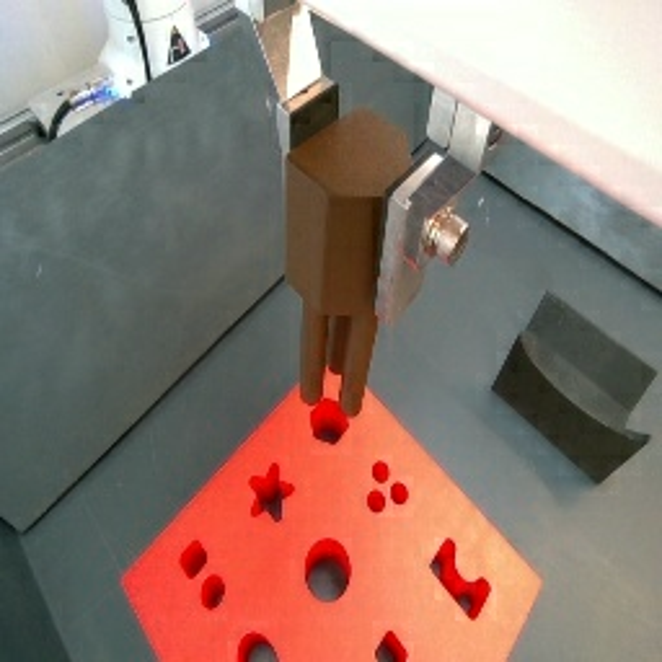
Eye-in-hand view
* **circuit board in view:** 0
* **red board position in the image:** (262, 557)
